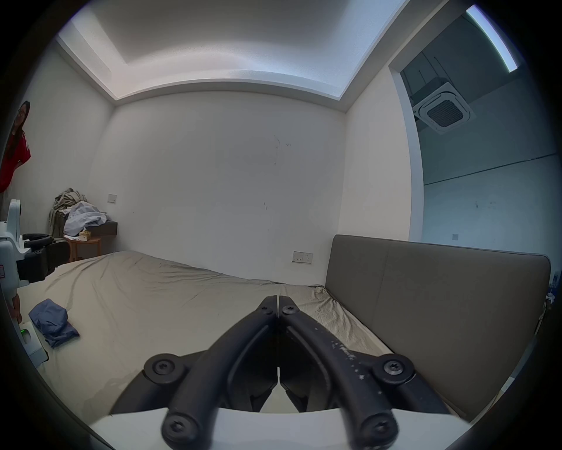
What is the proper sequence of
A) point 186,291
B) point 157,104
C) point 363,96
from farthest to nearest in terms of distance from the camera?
point 157,104 > point 363,96 > point 186,291

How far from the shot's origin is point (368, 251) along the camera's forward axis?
33.96 inches

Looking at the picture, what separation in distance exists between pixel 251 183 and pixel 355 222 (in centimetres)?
90.4

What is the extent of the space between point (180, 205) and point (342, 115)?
6.169 ft

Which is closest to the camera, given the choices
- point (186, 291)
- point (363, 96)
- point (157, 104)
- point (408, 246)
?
point (408, 246)

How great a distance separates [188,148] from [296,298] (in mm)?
1617

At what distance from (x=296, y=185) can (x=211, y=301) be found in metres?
1.11

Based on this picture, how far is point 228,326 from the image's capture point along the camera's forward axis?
636mm

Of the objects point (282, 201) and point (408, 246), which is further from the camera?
point (282, 201)

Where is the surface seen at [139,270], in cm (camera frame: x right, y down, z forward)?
(-102.5, 32.9, 88.9)

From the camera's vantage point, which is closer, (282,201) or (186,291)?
(186,291)

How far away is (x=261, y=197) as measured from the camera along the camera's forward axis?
4.558 feet

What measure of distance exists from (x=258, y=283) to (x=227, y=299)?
0.40 meters

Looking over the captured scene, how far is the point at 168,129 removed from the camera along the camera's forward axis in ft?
4.25

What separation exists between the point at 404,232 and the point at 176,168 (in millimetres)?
1804

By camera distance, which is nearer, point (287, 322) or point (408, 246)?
point (287, 322)

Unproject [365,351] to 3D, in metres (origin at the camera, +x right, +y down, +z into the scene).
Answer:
(0.368, 0.549, 0.529)

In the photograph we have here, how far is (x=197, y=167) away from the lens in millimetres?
1332

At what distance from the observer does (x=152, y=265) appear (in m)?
1.06

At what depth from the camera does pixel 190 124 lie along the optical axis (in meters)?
1.32

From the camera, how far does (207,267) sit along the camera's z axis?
133.0cm

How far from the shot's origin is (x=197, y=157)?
1.33 metres

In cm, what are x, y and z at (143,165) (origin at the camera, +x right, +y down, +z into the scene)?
(-143.1, -62.2, 126.6)
